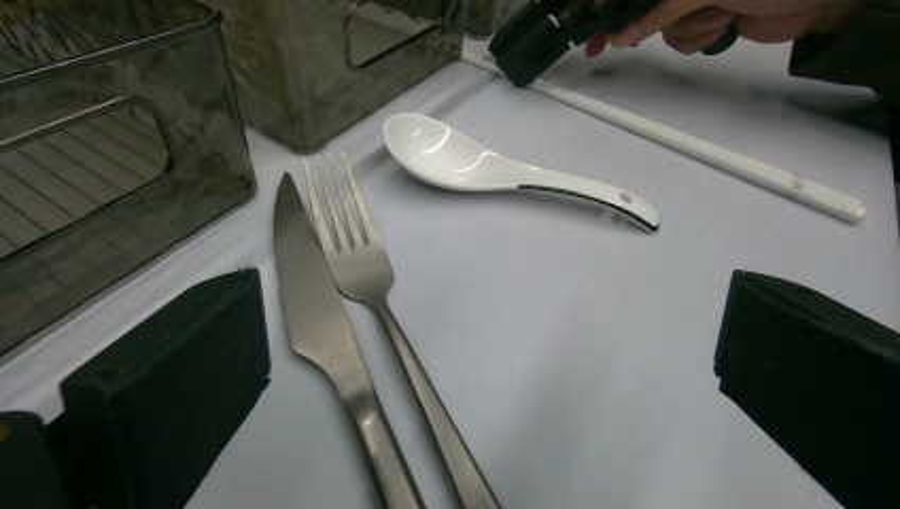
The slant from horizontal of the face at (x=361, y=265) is 2°.
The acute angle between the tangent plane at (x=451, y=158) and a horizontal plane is 29°.
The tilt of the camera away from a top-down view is 42°.
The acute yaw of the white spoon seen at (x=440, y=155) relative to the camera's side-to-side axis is 9°.
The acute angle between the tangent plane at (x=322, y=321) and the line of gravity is 84°.
